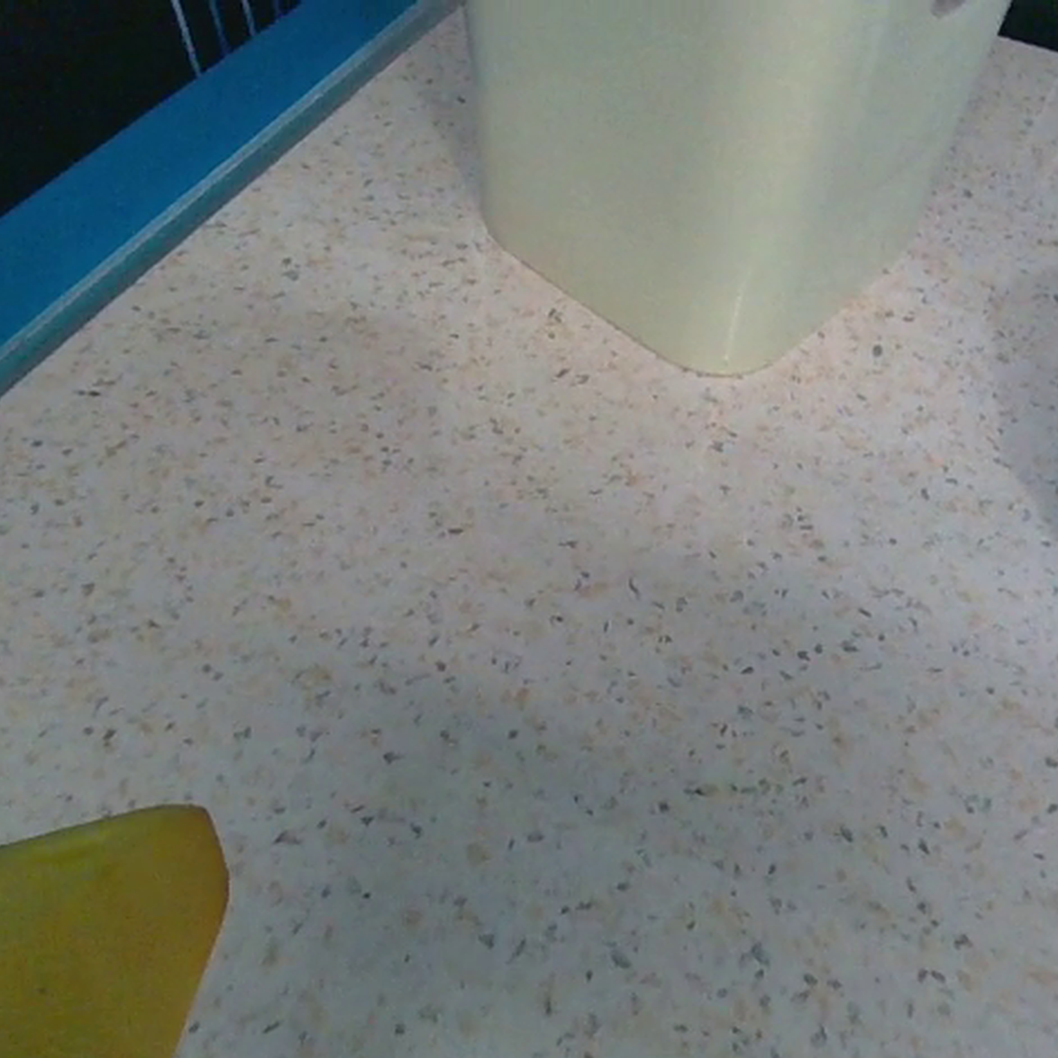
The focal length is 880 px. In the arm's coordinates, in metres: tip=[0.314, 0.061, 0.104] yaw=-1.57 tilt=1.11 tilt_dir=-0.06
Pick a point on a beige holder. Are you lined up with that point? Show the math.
Beige holder: at (710, 167)
Where the gripper would land if lowered straight down: (592, 1000)
Gap right in the picture ≈ 0.016 m
Gap up in the picture ≈ 0.171 m
Picture right, in the arm's axes = (cos(yaw), sin(yaw)) = (cos(-1.57), sin(-1.57)) = (0.001, -1.000)
Picture up, in the arm's axes = (-sin(yaw), cos(yaw)) = (1.000, 0.001)
Move = gap right × picture right + gap up × picture up = 0.016 × (0.001, -1.000) + 0.171 × (1.000, 0.001) = (0.171, -0.016) m
Target = tip + move = (0.314, 0.061) + (0.171, -0.016) = (0.485, 0.045) m
Distance to move = √(0.171² + (-0.016)²) = 0.172 m
Lined up (within 0.02 m)? 0.172 ≥ 0.02, so no
